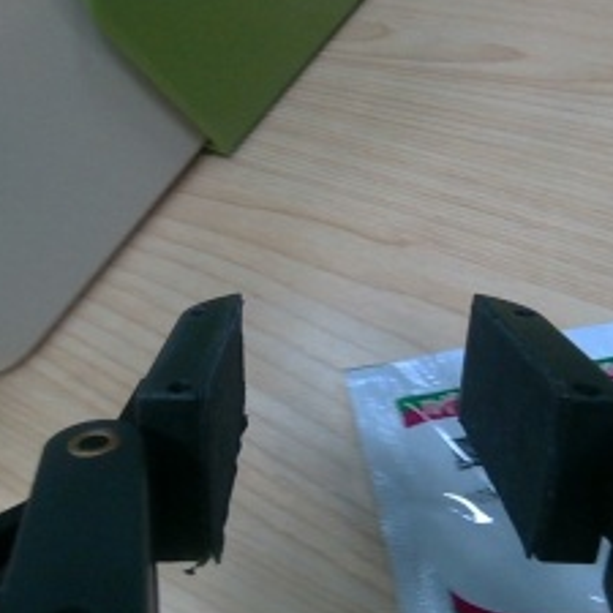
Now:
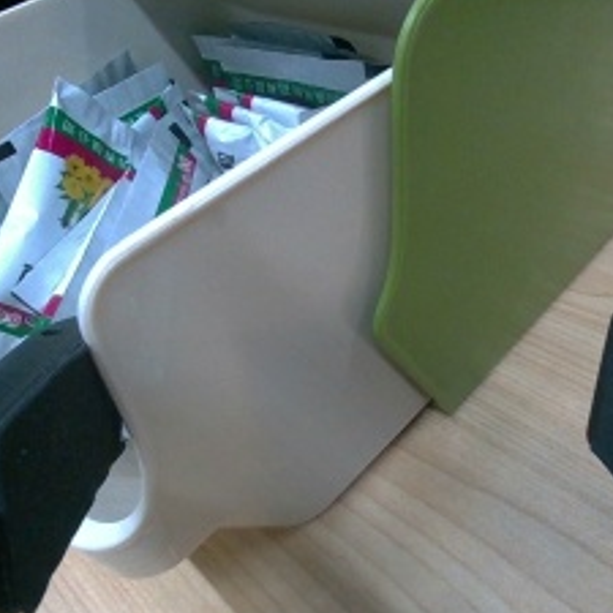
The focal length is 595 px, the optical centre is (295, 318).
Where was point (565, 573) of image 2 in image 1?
[334, 252]
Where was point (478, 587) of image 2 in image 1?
[261, 280]
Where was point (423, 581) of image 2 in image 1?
[213, 288]
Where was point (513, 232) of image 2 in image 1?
out of view
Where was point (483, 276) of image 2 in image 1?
out of view
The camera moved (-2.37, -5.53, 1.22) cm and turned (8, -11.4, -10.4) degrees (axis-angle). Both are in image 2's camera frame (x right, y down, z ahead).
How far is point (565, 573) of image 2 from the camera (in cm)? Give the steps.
Same point in image 1: (334, 252)
Lens distortion: small
With the camera's turn undone = (334, 252) rotated by (-8, 11.4, 10.4) degrees = (459, 354)
Parallax in y = 354 - 573 = -219 px
Pixels from centre = 354 - 318 = 36 px
Depth = (focal length * move down - pixels from centre * move ahead) / parallax = (595 * (-5.53) - 36 * 1.22) / (-219) = (-3290.35 - 43.92) / (-219) = -3334.27 / (-219) = 15.2 cm
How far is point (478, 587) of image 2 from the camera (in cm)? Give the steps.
Same point in image 1: (261, 280)
Lens distortion: small
With the camera's turn undone = (261, 280) rotated by (-8, 11.4, 10.4) degrees = (379, 368)
Parallax in y = 368 - 587 = -219 px
Pixels from centre = 368 - 318 = 50 px
Depth = (focal length * move down - pixels from centre * move ahead) / parallax = (595 * (-5.53) - 50 * 1.22) / (-219) = (-3290.35 - 61) / (-219) = -3351.35 / (-219) = 15.3 cm
